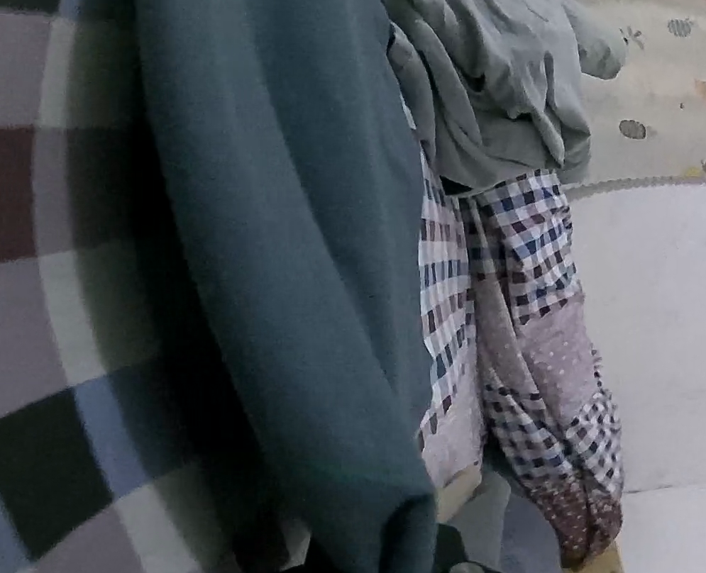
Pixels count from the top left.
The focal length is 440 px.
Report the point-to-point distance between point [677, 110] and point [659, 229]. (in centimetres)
42.0 centimetres.
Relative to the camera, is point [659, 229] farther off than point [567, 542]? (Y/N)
Y.
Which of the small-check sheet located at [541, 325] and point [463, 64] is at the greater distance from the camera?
The small-check sheet located at [541, 325].
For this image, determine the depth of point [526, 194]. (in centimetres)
78.4 centimetres.
